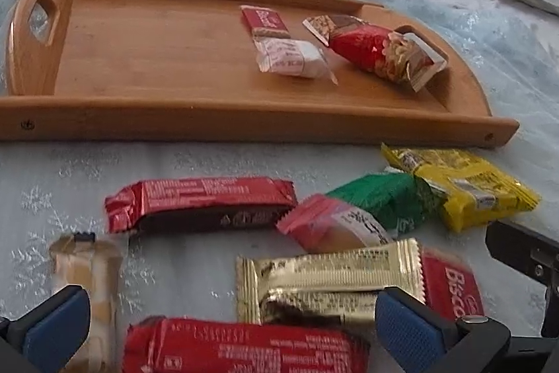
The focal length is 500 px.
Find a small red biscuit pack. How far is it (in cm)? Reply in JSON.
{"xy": [264, 20], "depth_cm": 41.9}
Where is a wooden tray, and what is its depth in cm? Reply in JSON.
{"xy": [121, 73], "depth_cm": 31.5}
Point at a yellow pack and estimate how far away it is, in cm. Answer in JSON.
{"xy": [464, 182], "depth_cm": 25.7}
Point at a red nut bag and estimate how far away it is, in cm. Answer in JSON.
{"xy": [385, 57], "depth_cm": 36.2}
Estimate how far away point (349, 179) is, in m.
0.275
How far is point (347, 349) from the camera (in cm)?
16.1
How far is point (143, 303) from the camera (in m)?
0.184
